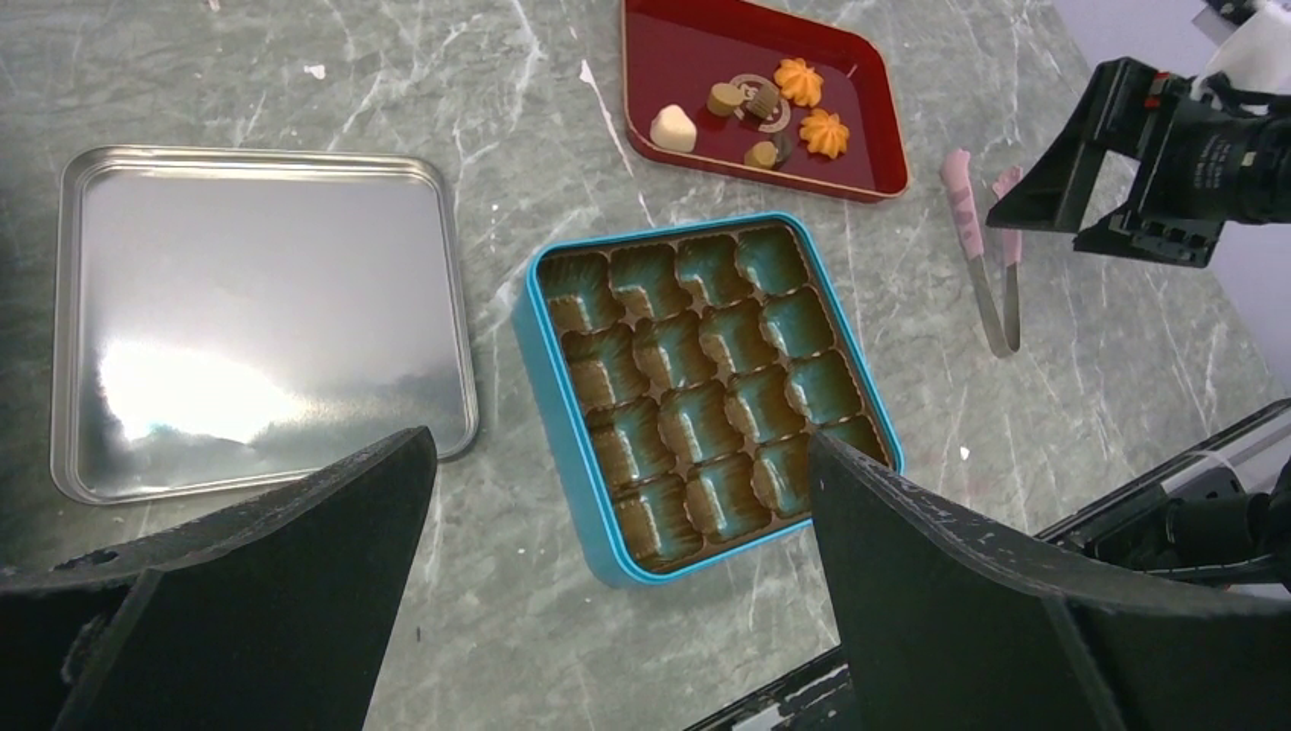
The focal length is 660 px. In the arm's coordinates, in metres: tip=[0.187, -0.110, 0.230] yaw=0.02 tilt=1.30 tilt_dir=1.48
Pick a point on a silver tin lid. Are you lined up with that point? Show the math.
Silver tin lid: at (262, 343)
Going straight down, the gripper lands at: (484, 556)
Gap right in the image ≈ -0.124 m
Gap up in the image ≈ 0.101 m
Image right, in the arm's axes = (cos(yaw), sin(yaw)) = (cos(0.02), sin(0.02)) = (1.000, 0.020)
Image up, in the arm's axes = (-sin(yaw), cos(yaw)) = (-0.020, 1.000)
Move = gap right × image right + gap up × image up = -0.124 × (1.000, 0.020) + 0.101 × (-0.020, 1.000) = (-0.126, 0.099) m
Goal = tip + move = (0.187, -0.110) + (-0.126, 0.099) = (0.061, -0.011) m
Length of the move = √((-0.126)² + 0.099²) = 0.160 m
Lined up (within 0.02 m)? 0.160 ≥ 0.02, so no
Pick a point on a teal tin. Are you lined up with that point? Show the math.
Teal tin: at (696, 366)
Going straight down, the gripper lands at: (484, 556)
Gap right in the image ≈ 0.110 m
Gap up in the image ≈ 0.113 m
Image right, in the arm's axes = (cos(yaw), sin(yaw)) = (cos(0.02), sin(0.02)) = (1.000, 0.020)
Image up, in the arm's axes = (-sin(yaw), cos(yaw)) = (-0.020, 1.000)
Move = gap right × image right + gap up × image up = 0.110 × (1.000, 0.020) + 0.113 × (-0.020, 1.000) = (0.108, 0.115) m
Goal = tip + move = (0.187, -0.110) + (0.108, 0.115) = (0.295, 0.005) m
Length of the move = √(0.108² + 0.115²) = 0.158 m
Lined up (within 0.02 m)? 0.158 ≥ 0.02, so no
